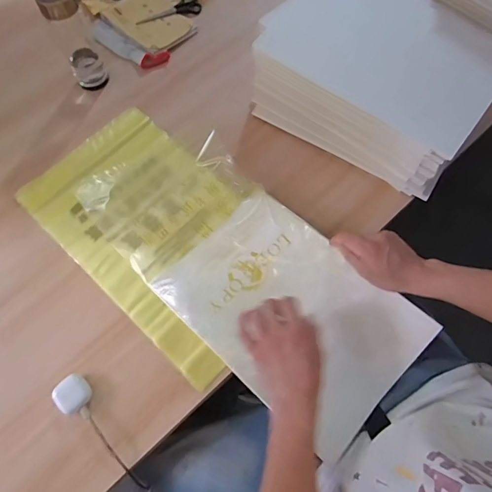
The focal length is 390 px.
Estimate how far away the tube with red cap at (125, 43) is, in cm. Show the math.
Opposite edges: (92, 25), (165, 62)
Physical size ≈ 18.2 cm
Size in the image = sqrt((165 - 92)^2 + (62 - 25)^2) = 82 px
Depth = focal length * physical size / size in the image = 390 * 18.2 / 82 = 86.6 cm
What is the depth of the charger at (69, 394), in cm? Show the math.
Opposite edges: (58, 408), (87, 381)
Physical size ≈ 6.1 cm
Size in the image = sqrt((87 - 58)^2 + (408 - 381)^2) = 40 px
Depth = focal length * physical size / size in the image = 390 * 6.1 / 40 = 59.5 cm
